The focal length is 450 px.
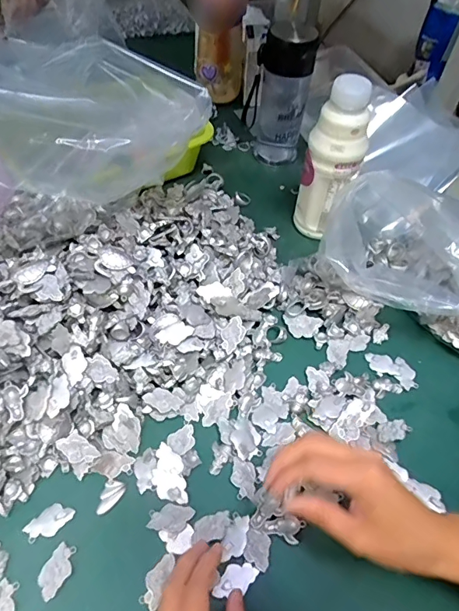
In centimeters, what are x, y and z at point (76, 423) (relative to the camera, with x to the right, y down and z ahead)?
(-14.4, 11.1, 42.2)

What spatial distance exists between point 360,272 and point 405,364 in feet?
0.376

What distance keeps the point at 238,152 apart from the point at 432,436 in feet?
1.629

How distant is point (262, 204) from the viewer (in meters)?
0.634

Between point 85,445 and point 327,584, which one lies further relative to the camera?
point 85,445

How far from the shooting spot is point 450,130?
2.110ft

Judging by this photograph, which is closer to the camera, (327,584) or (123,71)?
(327,584)

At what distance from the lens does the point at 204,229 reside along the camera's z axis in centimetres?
52.5

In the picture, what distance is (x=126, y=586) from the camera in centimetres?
34.7

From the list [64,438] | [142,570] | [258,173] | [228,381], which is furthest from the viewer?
[258,173]

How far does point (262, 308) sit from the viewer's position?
512 mm

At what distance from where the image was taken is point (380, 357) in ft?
1.587

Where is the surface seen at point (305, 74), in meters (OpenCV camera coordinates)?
(0.100, -0.304, 0.587)

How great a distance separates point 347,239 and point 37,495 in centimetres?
36.7

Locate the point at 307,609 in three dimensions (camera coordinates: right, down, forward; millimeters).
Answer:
(61, 236, 347)

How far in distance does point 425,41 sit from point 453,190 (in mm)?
1566

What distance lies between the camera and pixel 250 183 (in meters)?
0.654

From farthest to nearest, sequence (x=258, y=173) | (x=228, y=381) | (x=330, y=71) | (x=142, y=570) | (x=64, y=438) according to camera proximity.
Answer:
1. (x=330, y=71)
2. (x=258, y=173)
3. (x=228, y=381)
4. (x=64, y=438)
5. (x=142, y=570)

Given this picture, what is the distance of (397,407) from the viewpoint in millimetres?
449

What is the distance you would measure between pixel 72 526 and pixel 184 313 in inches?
8.40

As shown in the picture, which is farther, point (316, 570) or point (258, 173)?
point (258, 173)

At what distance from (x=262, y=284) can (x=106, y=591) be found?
324 millimetres

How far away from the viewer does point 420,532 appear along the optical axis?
0.958 ft
